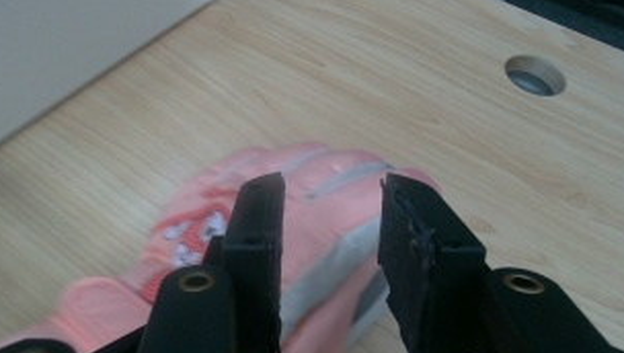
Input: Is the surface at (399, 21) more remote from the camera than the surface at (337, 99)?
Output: Yes
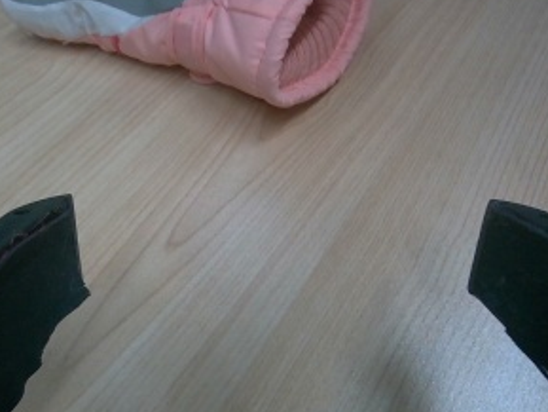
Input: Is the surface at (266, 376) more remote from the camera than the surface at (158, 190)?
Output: No
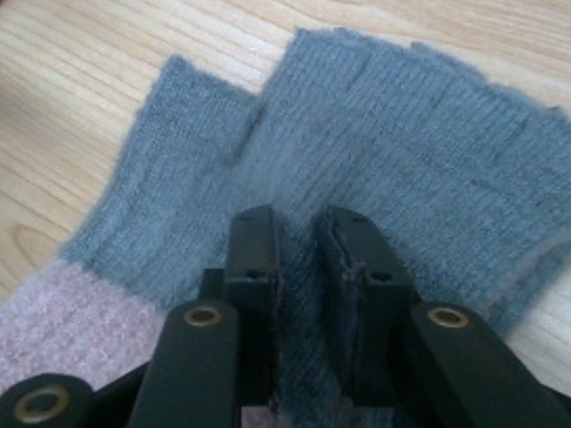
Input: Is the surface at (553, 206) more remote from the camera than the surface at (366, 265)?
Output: Yes
